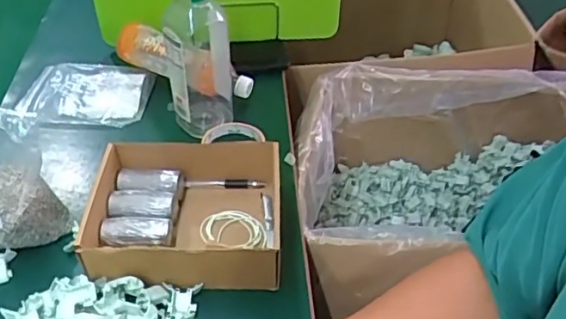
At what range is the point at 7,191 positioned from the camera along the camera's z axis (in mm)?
638

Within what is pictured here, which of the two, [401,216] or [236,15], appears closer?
[236,15]

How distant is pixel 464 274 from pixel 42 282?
0.453 metres

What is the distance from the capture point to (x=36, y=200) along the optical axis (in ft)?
2.080

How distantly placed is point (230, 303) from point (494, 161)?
0.629 m

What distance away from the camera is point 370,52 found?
60.22 inches

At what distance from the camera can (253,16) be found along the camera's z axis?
0.971 m

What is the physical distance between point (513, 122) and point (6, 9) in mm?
1086

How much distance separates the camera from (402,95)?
973mm

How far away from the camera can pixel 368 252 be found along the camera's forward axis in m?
0.697

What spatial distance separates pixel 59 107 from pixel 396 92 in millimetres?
531

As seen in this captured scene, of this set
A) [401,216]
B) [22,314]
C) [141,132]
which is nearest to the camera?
[22,314]

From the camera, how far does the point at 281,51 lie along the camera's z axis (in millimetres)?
992

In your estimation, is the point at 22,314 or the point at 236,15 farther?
the point at 236,15

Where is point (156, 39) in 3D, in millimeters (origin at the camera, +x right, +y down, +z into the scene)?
(-186, -176, 857)

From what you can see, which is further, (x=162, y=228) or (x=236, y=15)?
(x=236, y=15)

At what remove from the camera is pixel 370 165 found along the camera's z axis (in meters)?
1.102

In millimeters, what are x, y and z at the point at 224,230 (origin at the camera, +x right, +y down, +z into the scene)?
(-69, 85, 683)

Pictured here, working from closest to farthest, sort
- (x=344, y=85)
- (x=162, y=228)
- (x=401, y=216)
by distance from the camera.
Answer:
(x=162, y=228), (x=344, y=85), (x=401, y=216)

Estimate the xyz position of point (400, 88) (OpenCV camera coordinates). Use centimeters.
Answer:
(19.2, -11.5, 96.8)

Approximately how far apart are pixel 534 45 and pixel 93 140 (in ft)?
2.482

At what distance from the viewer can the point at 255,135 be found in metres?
0.809

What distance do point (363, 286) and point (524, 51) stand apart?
0.576m
